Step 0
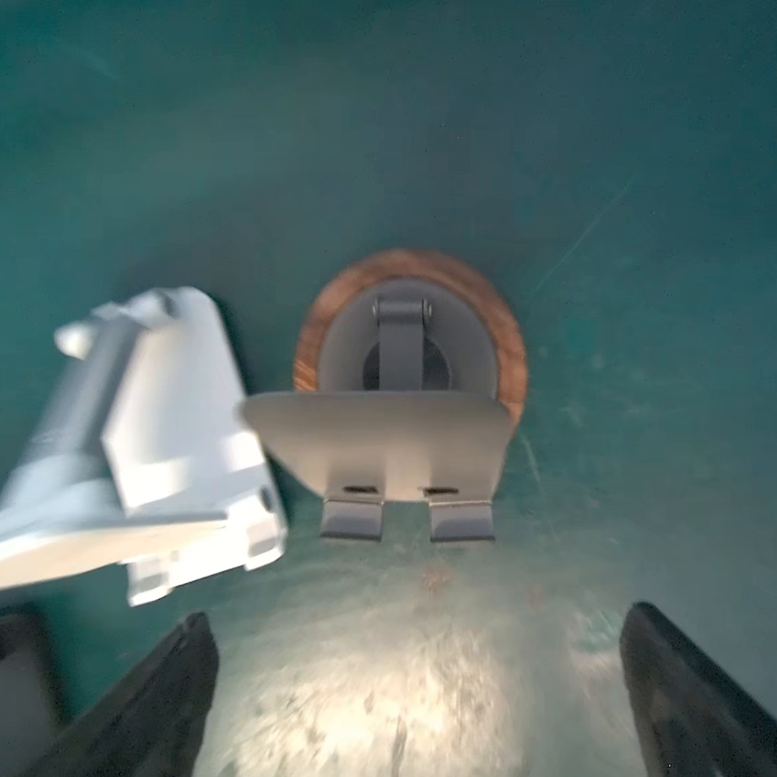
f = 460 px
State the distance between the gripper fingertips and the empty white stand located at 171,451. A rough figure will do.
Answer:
0.14 metres
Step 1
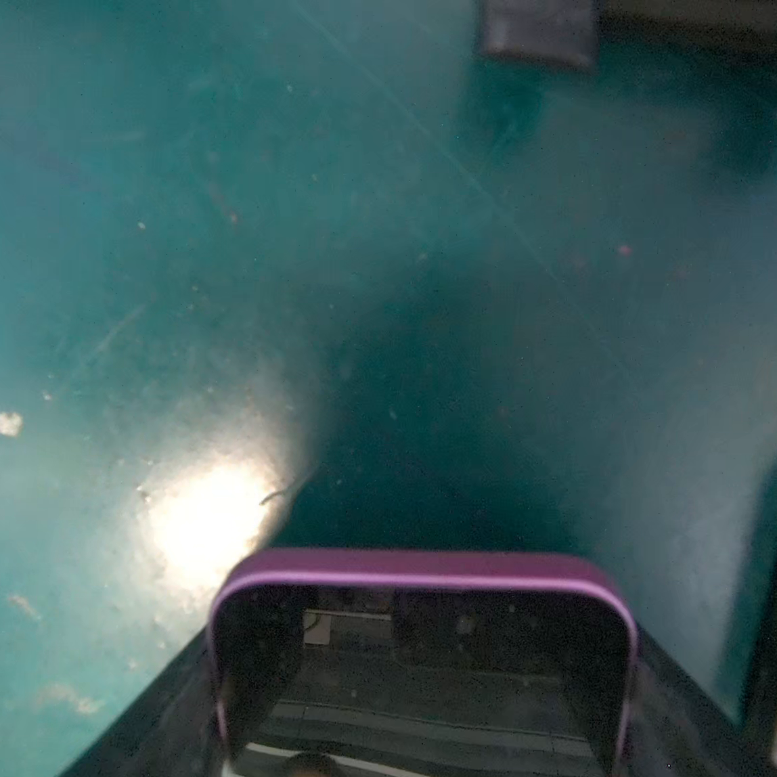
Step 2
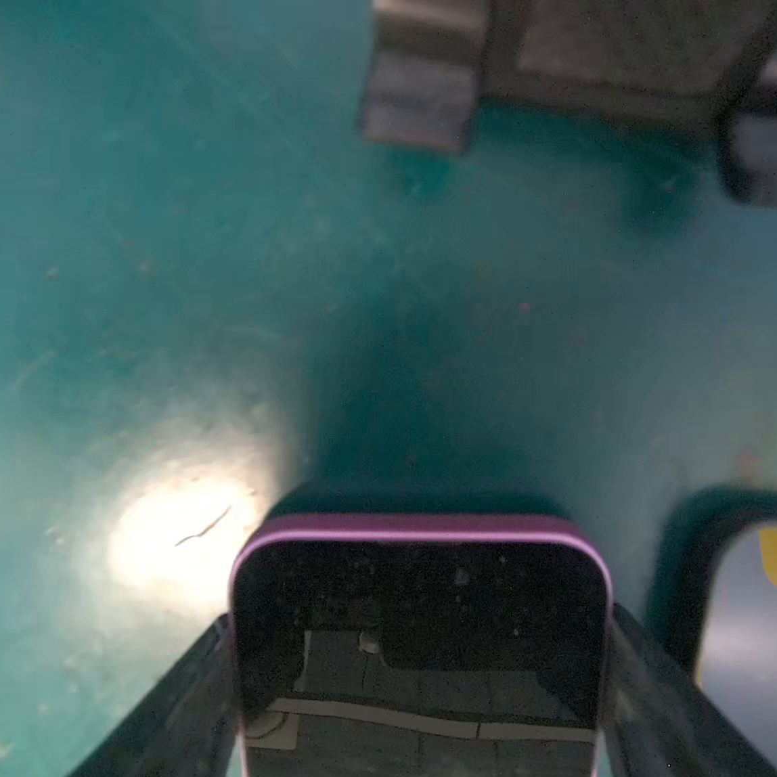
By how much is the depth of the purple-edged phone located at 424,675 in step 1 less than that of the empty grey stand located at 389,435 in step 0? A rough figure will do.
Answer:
0.03 metres
